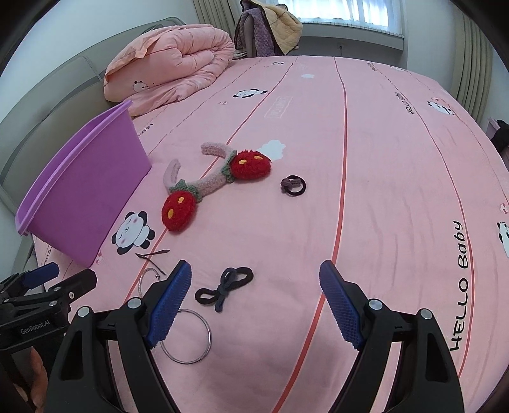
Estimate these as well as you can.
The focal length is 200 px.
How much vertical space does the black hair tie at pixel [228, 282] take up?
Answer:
It stands 1.5 centimeters high.
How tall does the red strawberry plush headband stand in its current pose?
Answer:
I'd say 3.8 centimeters.
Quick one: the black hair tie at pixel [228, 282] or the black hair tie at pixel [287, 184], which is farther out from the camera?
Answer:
The black hair tie at pixel [287, 184] is more distant.
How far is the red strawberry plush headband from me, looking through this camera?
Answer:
That's 26.9 centimeters.
